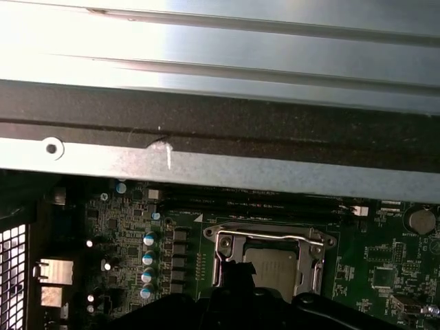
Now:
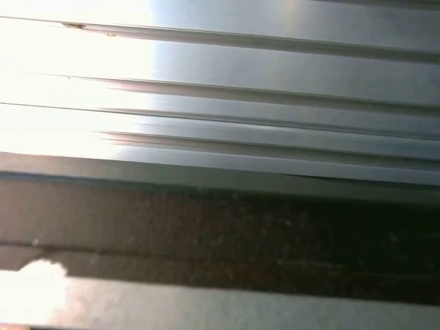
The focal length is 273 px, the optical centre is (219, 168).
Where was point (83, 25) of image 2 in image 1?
[106, 11]
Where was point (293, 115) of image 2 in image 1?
[296, 94]
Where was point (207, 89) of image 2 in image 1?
[217, 70]
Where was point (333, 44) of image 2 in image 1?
[334, 28]
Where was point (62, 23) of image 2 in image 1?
[87, 8]
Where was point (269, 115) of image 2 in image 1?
[273, 94]
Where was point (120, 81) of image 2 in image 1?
[138, 62]
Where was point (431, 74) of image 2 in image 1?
[426, 56]
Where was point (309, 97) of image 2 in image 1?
[310, 78]
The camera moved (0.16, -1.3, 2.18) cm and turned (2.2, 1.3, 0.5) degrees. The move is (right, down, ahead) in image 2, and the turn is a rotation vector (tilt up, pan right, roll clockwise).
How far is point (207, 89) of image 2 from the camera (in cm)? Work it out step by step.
In image 1: (217, 70)
Lens distortion: small
Corrected for the turn = (217, 70) rotated by (-2.2, -1.3, -0.5) degrees = (210, 82)
Disparity in y = 82 - 89 = -7 px, too small to triangulate
Estimated depth: about 20.3 cm
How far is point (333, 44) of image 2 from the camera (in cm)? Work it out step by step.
In image 1: (334, 28)
Lens distortion: small
Corrected for the turn = (334, 28) rotated by (-2.2, -1.3, -0.5) degrees = (324, 41)
Disparity in x = 324 - 333 = -9 px, too small to triangulate
Estimated depth: about 19.8 cm
